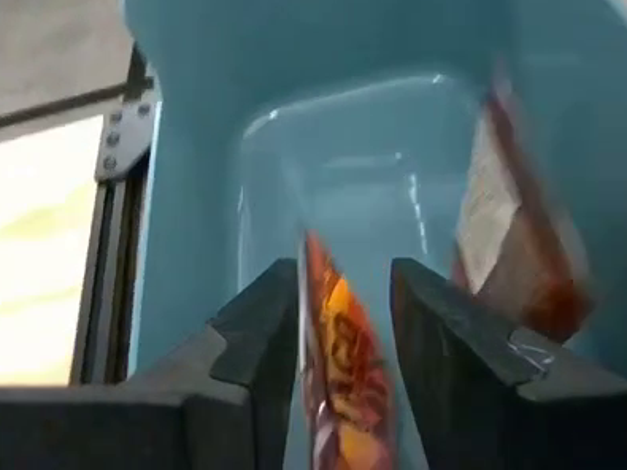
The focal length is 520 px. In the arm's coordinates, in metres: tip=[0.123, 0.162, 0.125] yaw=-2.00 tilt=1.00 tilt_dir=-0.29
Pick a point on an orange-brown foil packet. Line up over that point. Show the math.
Orange-brown foil packet: pixel (338, 359)
Where the gripper would land: (360, 328)
Gap right in the picture: about -0.006 m
Gap up in the picture: about -0.008 m
Picture right, in the arm's axes = (cos(yaw), sin(yaw)) = (cos(-2.00), sin(-2.00)) = (-0.416, -0.909)
Picture up, in the arm's axes = (-sin(yaw), cos(yaw)) = (0.909, -0.416)
Move = gap right * picture right + gap up * picture up = -0.006 * (-0.416, -0.909) + (-0.008) * (0.909, -0.416) = (-0.005, 0.009) m
Target = tip + move = (0.123, 0.162) + (-0.005, 0.009) = (0.118, 0.171) m
Distance to move = sqrt((-0.005)^2 + 0.009^2) = 0.010 m
Lined up to begin with (within 0.02 m)? 0.010 < 0.02, so yes
